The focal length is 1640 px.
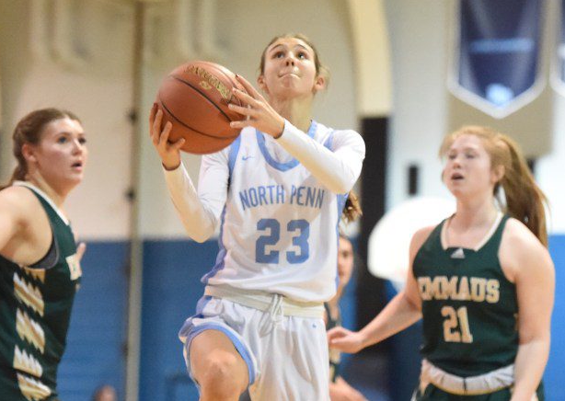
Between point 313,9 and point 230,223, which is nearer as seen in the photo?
point 230,223

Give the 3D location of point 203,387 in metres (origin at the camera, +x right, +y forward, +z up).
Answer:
(-0.26, 5.53, -0.63)

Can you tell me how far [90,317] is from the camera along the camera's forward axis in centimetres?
1481

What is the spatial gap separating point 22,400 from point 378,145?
303 inches

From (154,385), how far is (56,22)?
11.5ft

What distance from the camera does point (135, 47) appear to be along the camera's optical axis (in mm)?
15486

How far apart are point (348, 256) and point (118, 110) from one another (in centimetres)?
509

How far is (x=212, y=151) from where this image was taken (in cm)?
575

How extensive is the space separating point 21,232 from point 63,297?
0.34 m

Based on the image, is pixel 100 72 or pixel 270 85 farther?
pixel 100 72

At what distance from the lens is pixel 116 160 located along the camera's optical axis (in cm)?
1547

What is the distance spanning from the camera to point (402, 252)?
39.6 ft

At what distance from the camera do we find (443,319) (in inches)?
275

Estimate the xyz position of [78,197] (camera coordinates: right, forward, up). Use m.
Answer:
(-1.84, 14.84, 0.03)

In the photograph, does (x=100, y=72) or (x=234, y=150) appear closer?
(x=234, y=150)

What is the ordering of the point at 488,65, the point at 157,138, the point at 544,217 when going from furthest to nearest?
the point at 488,65 → the point at 544,217 → the point at 157,138

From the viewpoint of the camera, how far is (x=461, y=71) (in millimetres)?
13223

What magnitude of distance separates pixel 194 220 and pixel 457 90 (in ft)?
25.2

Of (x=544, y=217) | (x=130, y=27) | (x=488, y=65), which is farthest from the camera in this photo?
(x=130, y=27)

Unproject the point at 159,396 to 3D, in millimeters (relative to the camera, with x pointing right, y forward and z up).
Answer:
(-1134, 15175, -1813)

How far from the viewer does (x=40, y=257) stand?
6.33 metres

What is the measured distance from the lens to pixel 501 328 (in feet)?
22.5

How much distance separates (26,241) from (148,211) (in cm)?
933
